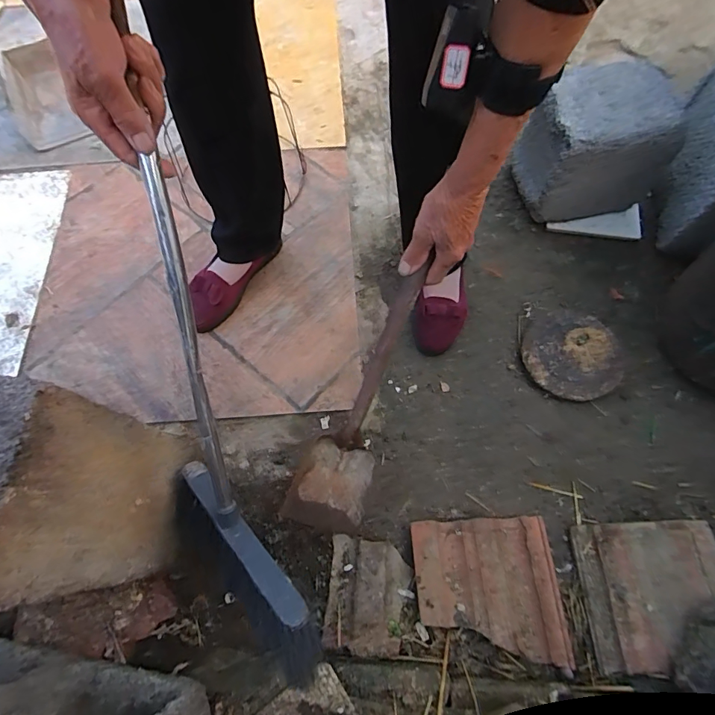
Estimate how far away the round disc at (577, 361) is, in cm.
78.3
